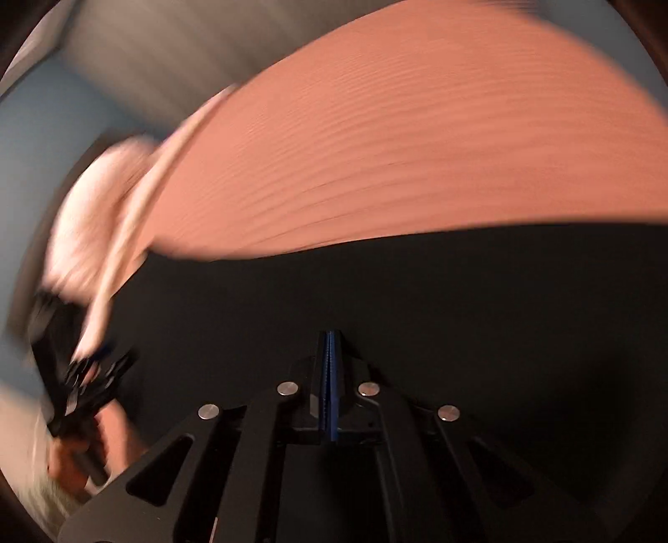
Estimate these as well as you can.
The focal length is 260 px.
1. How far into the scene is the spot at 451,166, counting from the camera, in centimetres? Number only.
17.6
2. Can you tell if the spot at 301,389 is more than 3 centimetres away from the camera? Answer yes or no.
Yes.
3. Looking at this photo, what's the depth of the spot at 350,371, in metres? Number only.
0.094
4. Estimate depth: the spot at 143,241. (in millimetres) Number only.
343
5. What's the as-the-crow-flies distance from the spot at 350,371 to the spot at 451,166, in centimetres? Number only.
16.9
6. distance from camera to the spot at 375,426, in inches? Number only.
2.7
